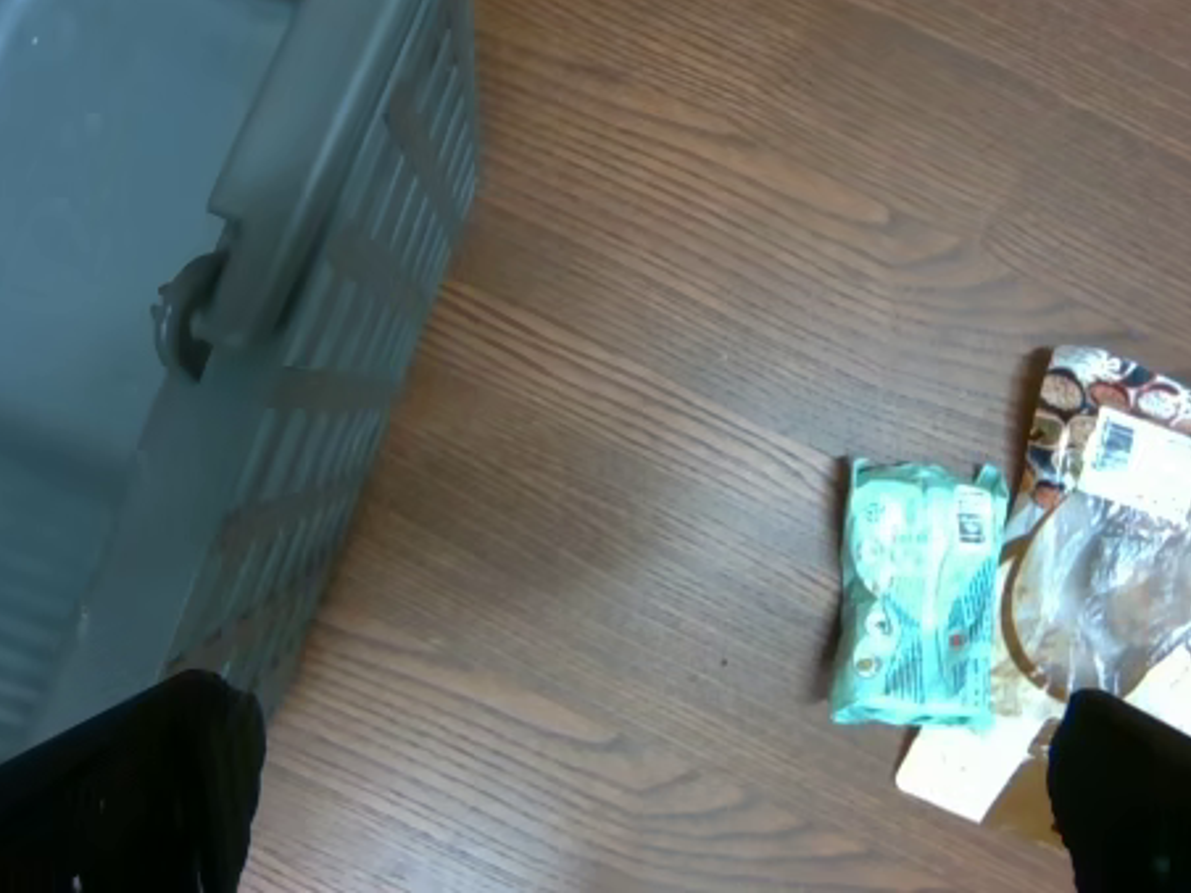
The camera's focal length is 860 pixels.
Okay, and how long is the teal packet? Tell me briefly.
The estimate for the length of the teal packet is 11.4 centimetres.
Not the length, the width: how wide is the teal packet? Tell me briefly.
The breadth of the teal packet is about 6.8 centimetres.
